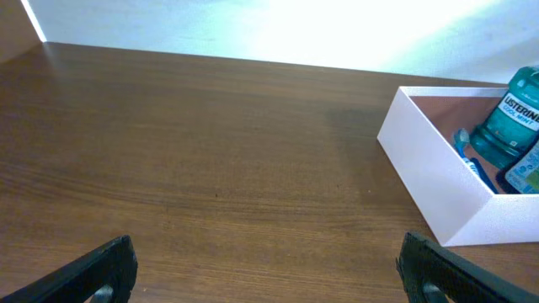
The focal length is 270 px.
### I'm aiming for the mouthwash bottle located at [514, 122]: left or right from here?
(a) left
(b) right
b

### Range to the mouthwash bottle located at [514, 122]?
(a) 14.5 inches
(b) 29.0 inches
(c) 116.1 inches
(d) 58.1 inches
a

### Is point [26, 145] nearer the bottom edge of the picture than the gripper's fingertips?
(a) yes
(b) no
b

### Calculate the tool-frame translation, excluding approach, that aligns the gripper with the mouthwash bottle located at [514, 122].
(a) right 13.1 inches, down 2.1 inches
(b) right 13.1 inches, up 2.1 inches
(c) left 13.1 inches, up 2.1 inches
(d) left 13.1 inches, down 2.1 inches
a

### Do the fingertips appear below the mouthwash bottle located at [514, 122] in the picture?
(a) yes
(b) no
a

